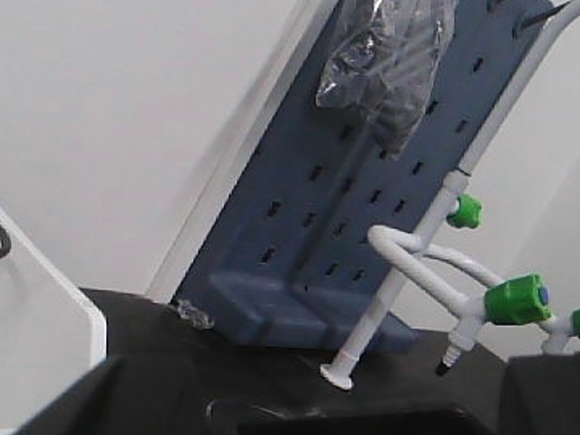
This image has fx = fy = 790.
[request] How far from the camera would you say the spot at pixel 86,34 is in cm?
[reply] 65
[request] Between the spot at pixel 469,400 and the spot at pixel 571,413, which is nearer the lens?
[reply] spot at pixel 571,413
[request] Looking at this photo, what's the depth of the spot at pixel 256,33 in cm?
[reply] 77
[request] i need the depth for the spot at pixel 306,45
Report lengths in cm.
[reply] 80
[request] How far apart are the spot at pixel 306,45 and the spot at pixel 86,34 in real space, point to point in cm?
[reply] 23
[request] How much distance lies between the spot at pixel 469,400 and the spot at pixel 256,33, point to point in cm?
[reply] 62
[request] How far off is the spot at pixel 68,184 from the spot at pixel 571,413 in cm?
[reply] 66
